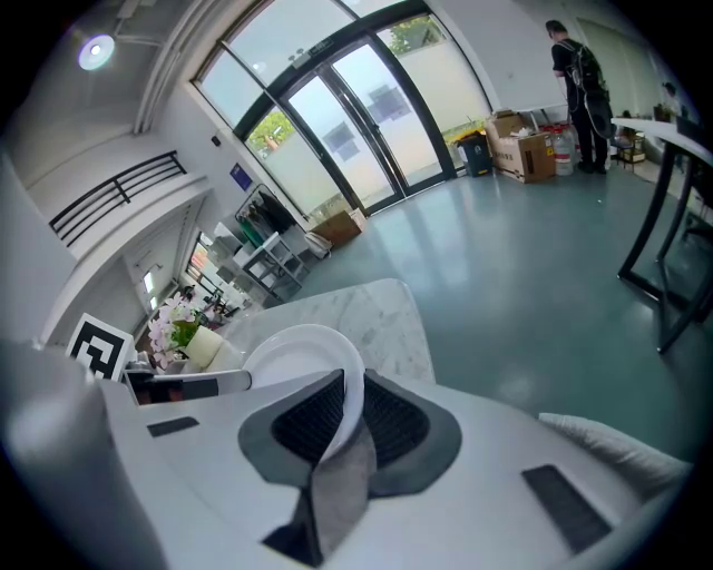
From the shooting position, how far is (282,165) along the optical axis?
230.5 centimetres

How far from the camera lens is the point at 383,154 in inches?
79.64

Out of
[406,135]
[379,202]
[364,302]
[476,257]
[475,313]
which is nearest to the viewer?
[364,302]

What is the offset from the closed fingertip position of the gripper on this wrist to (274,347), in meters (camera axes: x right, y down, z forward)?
(-0.068, 0.001, 0.035)

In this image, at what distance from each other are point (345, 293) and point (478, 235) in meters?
1.421

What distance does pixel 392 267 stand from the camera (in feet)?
4.908

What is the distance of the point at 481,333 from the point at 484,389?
278mm

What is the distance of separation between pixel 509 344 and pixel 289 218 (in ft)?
9.408

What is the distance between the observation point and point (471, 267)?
101.1 cm

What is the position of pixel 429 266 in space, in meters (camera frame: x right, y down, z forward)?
(0.569, -0.177, 1.247)

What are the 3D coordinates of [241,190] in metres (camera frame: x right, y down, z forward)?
(-2.003, -1.713, 2.350)

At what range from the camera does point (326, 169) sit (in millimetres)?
2286

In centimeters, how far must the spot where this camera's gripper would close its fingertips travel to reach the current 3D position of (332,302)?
12.0

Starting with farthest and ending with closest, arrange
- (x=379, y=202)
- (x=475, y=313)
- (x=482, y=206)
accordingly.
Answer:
(x=379, y=202), (x=482, y=206), (x=475, y=313)

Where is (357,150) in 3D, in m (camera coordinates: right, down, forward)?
(0.009, -2.020, 2.051)

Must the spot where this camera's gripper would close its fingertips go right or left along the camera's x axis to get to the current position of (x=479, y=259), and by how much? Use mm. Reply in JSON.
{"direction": "right", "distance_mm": 857}

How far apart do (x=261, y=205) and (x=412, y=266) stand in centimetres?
253.0

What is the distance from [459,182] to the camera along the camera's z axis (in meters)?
1.889

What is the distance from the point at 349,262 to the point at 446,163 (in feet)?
6.722

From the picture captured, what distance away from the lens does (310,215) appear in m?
2.887

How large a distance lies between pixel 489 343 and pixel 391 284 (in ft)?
2.721

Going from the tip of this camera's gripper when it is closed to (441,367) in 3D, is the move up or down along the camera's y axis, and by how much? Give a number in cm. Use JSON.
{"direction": "down", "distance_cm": 34.2}

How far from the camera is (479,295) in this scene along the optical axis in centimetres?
86.1

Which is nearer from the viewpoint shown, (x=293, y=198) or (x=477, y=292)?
(x=477, y=292)

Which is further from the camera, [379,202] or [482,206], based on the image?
[379,202]

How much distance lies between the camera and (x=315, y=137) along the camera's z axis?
6.443ft
